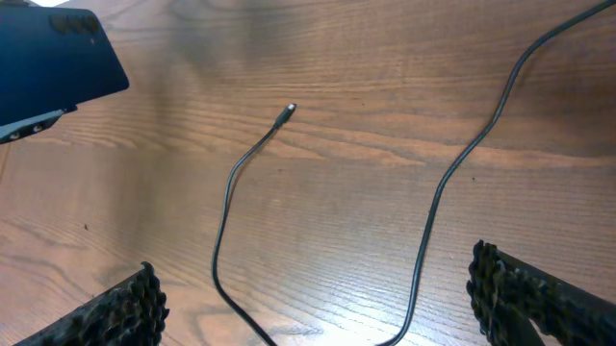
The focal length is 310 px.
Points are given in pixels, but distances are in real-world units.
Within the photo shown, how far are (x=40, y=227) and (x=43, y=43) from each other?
1.789 feet

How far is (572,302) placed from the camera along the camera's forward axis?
6.2 centimetres

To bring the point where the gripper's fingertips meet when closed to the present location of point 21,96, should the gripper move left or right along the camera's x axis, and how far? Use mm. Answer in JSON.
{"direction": "left", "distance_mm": 195}

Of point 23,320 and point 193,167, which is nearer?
point 193,167

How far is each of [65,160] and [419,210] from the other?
2.188 feet

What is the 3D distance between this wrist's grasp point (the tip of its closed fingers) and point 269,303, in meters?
0.282

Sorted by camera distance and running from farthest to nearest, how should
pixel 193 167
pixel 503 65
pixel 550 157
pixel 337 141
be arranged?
pixel 193 167, pixel 337 141, pixel 503 65, pixel 550 157

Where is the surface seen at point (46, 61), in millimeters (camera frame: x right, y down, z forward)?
(-195, -84, 233)

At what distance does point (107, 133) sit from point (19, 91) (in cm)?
38.1

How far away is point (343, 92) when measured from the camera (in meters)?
0.349

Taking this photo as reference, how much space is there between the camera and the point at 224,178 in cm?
41.0

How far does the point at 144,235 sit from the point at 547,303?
1.642ft

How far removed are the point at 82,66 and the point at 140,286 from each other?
256mm

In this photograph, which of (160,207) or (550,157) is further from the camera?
(160,207)

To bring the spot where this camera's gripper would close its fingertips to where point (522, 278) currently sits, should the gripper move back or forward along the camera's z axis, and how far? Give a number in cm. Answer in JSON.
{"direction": "back", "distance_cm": 2.2}

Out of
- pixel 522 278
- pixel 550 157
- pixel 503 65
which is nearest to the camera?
pixel 522 278

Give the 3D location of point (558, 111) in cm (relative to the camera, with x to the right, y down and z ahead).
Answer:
(20.9, -5.0, 25.4)

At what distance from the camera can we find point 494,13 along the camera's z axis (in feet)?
0.949

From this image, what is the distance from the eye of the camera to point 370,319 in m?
0.296

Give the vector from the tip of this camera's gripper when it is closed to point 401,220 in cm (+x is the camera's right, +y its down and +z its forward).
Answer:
(9.3, 1.2, 20.3)

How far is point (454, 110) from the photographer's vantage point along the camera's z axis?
0.957 ft

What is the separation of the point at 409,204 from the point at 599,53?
0.629 feet

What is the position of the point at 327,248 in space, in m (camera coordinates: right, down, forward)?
(0.024, 0.081, 0.328)

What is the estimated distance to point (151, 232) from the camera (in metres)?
0.460

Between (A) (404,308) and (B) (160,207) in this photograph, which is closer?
(A) (404,308)

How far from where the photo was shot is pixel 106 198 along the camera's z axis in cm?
52.8

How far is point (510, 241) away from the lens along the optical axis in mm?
254
